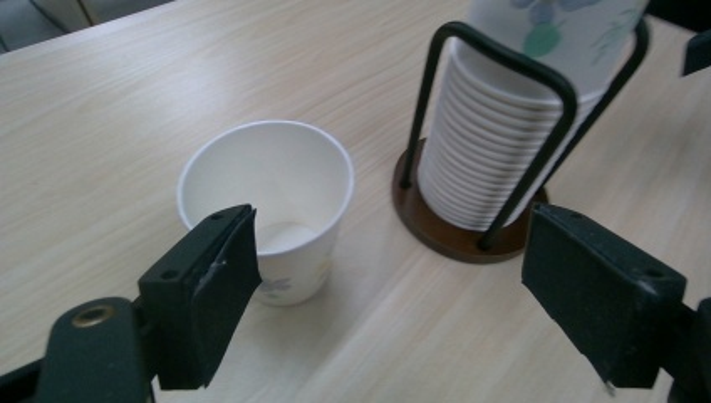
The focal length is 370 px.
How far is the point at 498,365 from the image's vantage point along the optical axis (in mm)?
194

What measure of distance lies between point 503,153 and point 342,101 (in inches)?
6.72

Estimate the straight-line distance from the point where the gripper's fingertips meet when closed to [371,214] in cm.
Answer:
13.1

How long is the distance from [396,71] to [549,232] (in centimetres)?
28.9

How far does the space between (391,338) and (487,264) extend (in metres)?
0.078

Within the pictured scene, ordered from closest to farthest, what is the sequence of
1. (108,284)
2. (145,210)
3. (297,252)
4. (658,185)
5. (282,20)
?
1. (297,252)
2. (108,284)
3. (145,210)
4. (658,185)
5. (282,20)

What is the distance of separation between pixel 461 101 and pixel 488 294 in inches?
4.59

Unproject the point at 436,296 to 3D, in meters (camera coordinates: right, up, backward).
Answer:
(0.048, -0.055, -0.214)

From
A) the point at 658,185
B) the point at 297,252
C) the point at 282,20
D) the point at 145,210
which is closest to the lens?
the point at 297,252

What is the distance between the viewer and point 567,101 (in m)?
0.134

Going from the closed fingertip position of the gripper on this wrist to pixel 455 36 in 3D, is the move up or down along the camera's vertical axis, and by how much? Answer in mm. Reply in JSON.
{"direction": "up", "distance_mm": 75}

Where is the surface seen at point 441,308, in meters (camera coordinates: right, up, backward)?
(0.050, -0.061, -0.210)

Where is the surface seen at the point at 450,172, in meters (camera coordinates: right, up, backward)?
(0.053, 0.017, -0.204)

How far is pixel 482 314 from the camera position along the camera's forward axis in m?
0.209

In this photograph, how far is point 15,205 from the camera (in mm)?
228

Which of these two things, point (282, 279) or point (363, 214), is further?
point (363, 214)

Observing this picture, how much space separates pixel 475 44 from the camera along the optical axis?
0.142 metres

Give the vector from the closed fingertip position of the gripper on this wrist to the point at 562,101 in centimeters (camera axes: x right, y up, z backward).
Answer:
(6.7, 4.5, -2.1)

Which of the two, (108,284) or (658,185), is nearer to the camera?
(108,284)

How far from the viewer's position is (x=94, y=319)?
61 millimetres

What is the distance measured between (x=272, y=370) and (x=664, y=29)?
56.0 cm

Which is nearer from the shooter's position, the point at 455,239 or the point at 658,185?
the point at 455,239

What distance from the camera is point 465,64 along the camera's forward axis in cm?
16.0

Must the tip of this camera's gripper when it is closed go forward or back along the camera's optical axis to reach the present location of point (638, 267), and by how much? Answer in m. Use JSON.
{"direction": "back", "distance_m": 0.049}

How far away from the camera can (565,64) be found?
0.138m

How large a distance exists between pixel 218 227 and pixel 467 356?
164 mm

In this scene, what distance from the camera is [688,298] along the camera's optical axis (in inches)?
8.85
